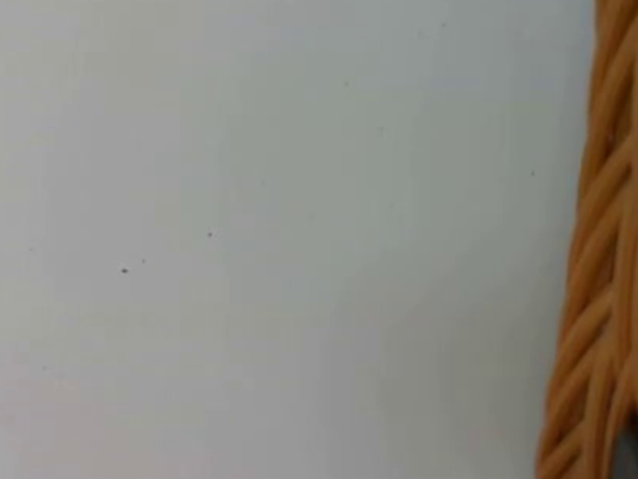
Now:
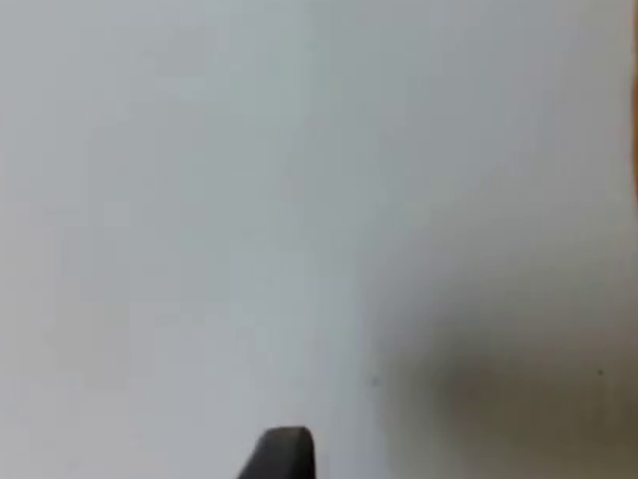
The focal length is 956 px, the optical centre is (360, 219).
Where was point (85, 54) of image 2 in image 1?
out of view
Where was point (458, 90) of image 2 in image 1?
out of view
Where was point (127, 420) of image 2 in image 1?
out of view
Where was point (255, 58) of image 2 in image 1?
out of view
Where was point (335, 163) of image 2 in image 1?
out of view
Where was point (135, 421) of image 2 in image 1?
out of view
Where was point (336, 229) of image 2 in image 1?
out of view
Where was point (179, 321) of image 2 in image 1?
out of view
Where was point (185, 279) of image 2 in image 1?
out of view
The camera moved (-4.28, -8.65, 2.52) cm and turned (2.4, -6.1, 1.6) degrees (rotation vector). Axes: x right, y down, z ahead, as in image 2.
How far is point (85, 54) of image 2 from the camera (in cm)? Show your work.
Match in image 1: out of view, so can't triangulate
Depth ≈ 14.8 cm
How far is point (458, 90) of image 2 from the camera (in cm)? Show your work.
Match in image 1: out of view, so can't triangulate
Depth ≈ 17.2 cm
